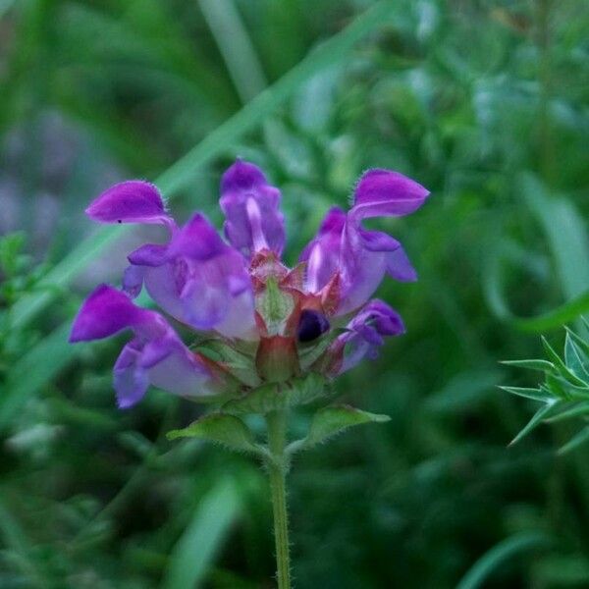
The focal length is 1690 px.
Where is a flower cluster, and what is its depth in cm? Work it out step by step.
Position in the image: (249, 290)
Endpoints: (73, 328), (405, 257)
Span in pixels = √((405 − 73)² + (328 − 257)²) = 340 px
Real span ≈ 4.3 cm
Depth = focal length × real span ÷ span in pixels = 1690 × 4.3 ÷ 340 = 21.4 cm
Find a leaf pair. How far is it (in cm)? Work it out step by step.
Position in the image: (246, 439)
Endpoints: (168, 437), (388, 419)
Span in pixels = √((388 − 168)² + (437 − 419)²) = 221 px
Real span ≈ 2.7 cm
Depth = focal length × real span ÷ span in pixels = 1690 × 2.7 ÷ 221 = 20.6 cm
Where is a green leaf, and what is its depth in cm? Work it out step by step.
Position in the image: (278, 396)
Endpoints: (223, 410), (324, 384)
Span in pixels = √((324 − 223)² + (410 − 384)²) = 104 px
Real span ≈ 1.3 cm
Depth = focal length × real span ÷ span in pixels = 1690 × 1.3 ÷ 104 = 21.1 cm
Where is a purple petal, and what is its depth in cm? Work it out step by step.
Position in the image: (142, 349)
Endpoints: (83, 304), (205, 395)
Span in pixels = √((205 − 83)² + (395 − 304)²) = 152 px
Real span ≈ 1.9 cm
Depth = focal length × real span ÷ span in pixels = 1690 × 1.9 ÷ 152 = 21.1 cm
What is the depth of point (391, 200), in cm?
22.0
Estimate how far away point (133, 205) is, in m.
0.222
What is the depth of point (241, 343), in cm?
21.3
